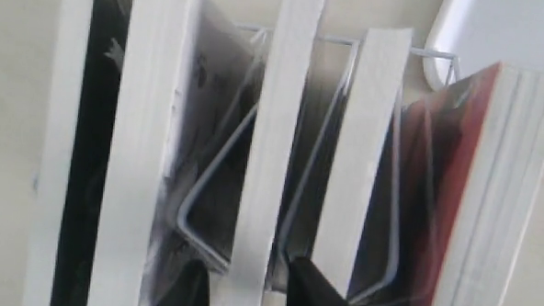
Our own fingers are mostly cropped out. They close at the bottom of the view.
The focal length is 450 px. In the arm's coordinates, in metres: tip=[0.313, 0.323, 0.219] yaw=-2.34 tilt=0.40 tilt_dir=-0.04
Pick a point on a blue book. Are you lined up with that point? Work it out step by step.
Blue book: pixel (365, 154)
Where the gripper would land: (255, 281)
Gap right in the picture ~ 0.029 m
Gap up in the picture ~ 0.038 m
Picture right, in the arm's axes = (cos(yaw), sin(yaw)) = (cos(-2.34), sin(-2.34)) = (-0.696, -0.718)
Picture up, in the arm's axes = (-sin(yaw), cos(yaw)) = (0.718, -0.696)
Move = gap right * picture right + gap up * picture up = 0.029 * (-0.696, -0.718) + 0.038 * (0.718, -0.696) = (0.007, -0.047) m
Target = tip + move = (0.313, 0.323) + (0.007, -0.047) = (0.320, 0.276) m
Length of the move = sqrt(0.007**2 + (-0.047)**2) = 0.048 m
Lined up (within 0.02 m)? 0.048 >= 0.02, so no
